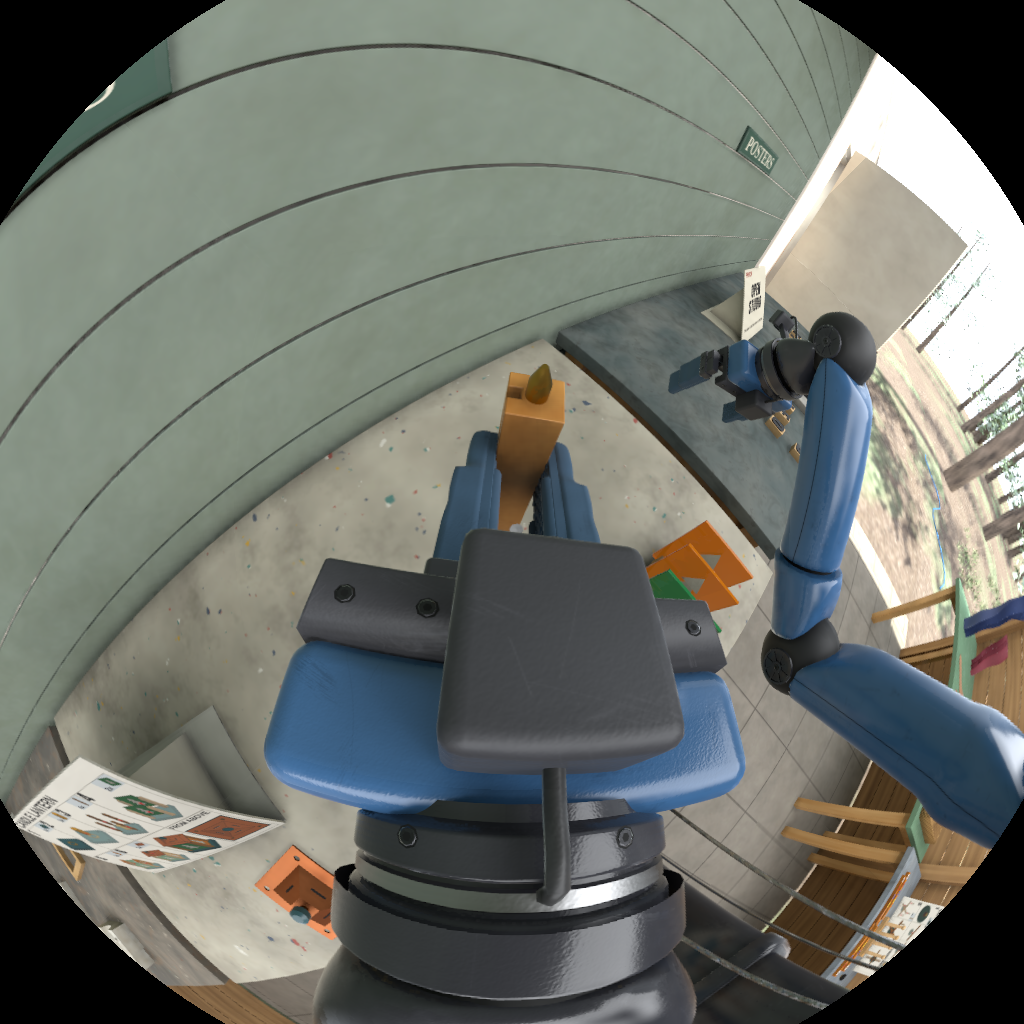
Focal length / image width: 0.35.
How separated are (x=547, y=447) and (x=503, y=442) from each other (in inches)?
0.63

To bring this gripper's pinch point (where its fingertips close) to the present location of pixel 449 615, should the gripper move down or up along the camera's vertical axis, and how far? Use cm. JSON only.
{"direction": "down", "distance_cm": 4.3}

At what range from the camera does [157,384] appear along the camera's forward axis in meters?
0.204

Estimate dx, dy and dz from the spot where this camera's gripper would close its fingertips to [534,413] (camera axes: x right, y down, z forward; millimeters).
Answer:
(5, -10, -45)

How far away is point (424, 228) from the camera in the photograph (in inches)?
11.94

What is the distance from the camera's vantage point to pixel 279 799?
288 millimetres

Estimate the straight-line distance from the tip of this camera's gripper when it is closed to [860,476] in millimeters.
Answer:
321

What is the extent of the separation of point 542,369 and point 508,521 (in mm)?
103

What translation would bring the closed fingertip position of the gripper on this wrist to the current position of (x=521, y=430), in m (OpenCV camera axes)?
(0.001, -0.006, -0.039)

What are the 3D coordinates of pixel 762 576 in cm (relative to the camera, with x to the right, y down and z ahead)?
(46.2, 11.9, 53.1)

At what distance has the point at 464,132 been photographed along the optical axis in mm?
212

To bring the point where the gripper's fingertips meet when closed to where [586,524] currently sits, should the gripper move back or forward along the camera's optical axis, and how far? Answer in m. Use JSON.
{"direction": "back", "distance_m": 0.046}

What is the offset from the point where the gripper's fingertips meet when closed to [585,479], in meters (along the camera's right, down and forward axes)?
(0.114, -0.029, 0.390)

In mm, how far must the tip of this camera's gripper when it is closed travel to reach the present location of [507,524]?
49

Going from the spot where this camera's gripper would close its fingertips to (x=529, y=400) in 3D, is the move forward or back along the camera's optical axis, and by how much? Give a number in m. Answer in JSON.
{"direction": "back", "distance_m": 0.043}

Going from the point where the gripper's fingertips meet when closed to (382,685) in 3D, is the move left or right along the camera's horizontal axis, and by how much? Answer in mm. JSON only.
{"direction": "left", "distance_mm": 24}

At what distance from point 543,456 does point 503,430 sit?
0.067ft

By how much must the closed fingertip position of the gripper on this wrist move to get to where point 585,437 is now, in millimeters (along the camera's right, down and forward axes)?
(122, -104, 424)

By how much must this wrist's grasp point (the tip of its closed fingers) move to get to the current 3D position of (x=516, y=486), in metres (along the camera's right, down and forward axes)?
(0.000, 0.011, -0.002)

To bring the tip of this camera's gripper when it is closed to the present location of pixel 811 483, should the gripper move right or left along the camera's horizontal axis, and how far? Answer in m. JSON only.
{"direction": "right", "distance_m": 0.275}
